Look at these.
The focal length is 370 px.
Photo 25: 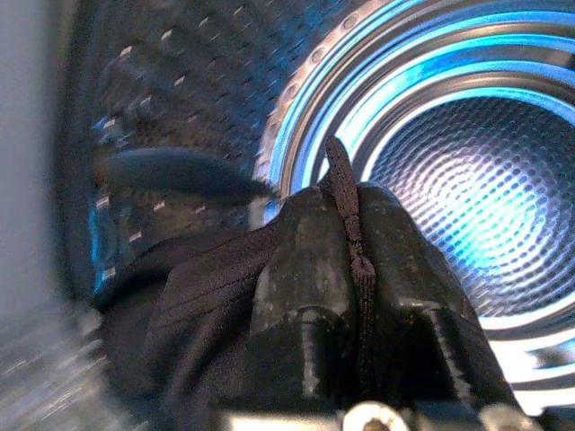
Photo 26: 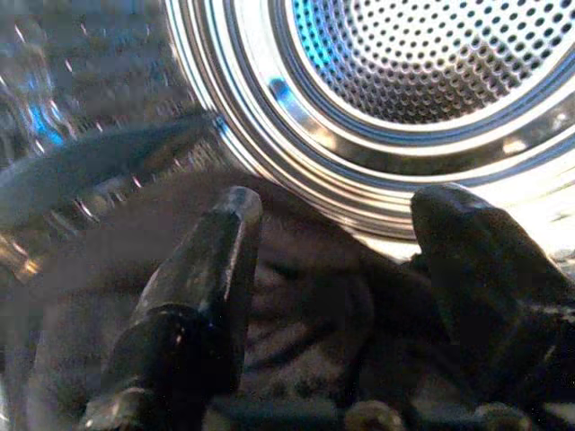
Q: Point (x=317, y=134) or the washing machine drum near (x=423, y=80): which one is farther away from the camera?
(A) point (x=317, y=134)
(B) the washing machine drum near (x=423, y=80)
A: A
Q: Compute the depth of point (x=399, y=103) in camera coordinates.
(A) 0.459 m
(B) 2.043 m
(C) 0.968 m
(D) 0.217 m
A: A
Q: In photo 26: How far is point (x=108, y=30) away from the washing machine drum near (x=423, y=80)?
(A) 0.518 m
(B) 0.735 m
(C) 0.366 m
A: C
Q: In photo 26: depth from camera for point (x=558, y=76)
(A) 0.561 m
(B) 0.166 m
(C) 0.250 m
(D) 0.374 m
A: D
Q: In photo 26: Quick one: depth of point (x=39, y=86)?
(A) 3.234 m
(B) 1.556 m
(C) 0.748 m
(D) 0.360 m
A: D
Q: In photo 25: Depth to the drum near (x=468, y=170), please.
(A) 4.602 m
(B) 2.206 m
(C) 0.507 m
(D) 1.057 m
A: C
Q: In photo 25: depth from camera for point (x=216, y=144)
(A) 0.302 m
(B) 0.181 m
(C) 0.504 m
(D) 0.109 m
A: C
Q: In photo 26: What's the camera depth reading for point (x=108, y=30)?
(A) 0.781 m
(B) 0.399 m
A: B
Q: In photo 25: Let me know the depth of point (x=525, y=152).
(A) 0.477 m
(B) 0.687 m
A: A
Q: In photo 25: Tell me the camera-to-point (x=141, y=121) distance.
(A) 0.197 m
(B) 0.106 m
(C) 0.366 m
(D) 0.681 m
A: C
